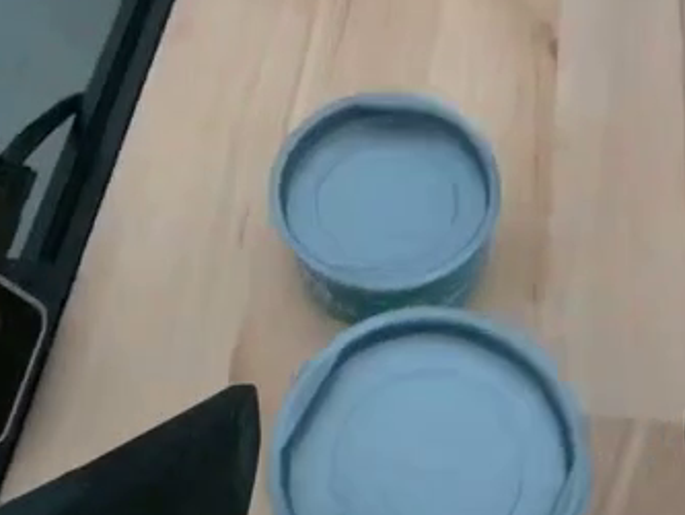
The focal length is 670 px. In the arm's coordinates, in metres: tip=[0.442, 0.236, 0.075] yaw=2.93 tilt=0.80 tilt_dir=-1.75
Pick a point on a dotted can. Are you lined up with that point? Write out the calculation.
Dotted can: at (426, 466)
Where the gripper would land if lowered straight down: (475, 452)
Error right in the image: about -0.011 m
Error up in the image: about -0.002 m
Image right, in the arm's axes = (cos(yaw), sin(yaw)) = (cos(2.93), sin(2.93)) = (-0.978, 0.210)
Image up, in the arm's axes = (-sin(yaw), cos(yaw)) = (-0.210, -0.978)
Move = error right * image right + error up * image up = -0.011 * (-0.978, 0.210) + (-0.002) * (-0.210, -0.978) = (0.011, 0.000) m
New position = tip + move = (0.442, 0.236) + (0.011, 0.000) = (0.453, 0.236) m
Length of the move = sqrt(0.011^2 + 0.000^2) = 0.011 m
Lined up (within 0.02 m)? 0.011 < 0.02, so yes
